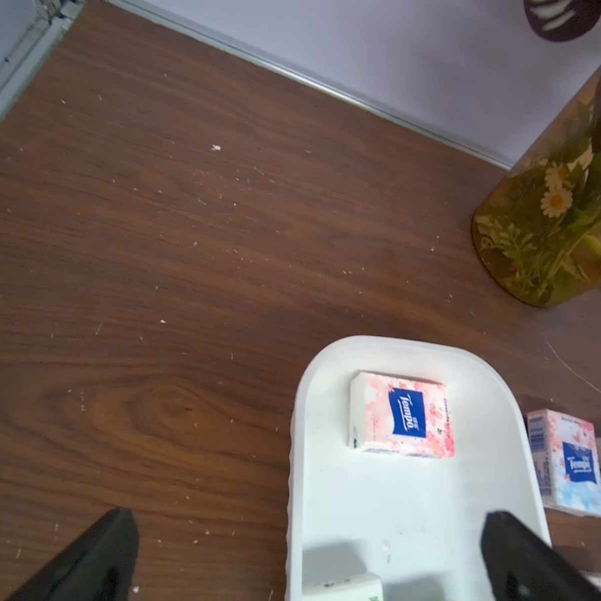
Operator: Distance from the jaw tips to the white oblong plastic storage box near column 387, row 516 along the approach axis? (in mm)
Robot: Approximately 100 millimetres
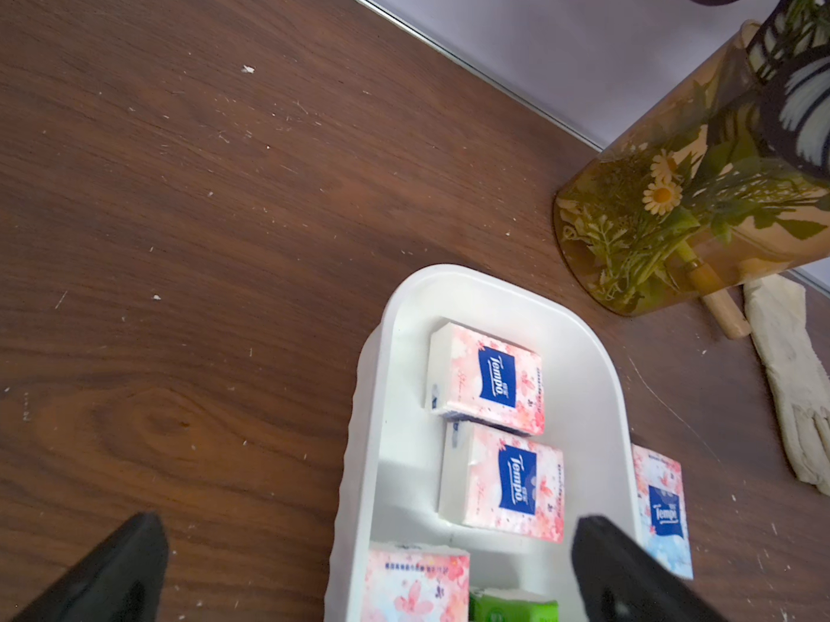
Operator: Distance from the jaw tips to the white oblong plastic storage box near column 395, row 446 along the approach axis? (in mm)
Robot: Approximately 115 millimetres
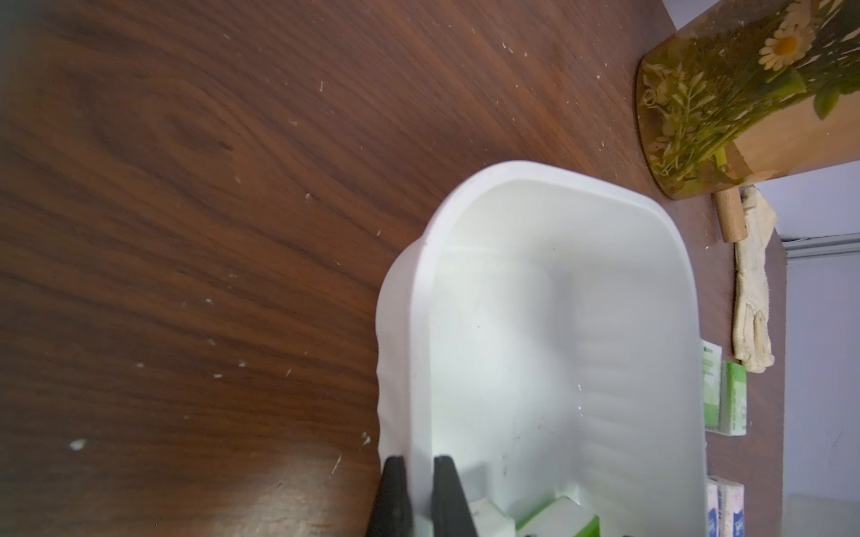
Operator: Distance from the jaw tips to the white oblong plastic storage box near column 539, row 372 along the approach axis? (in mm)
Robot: Approximately 84 millimetres
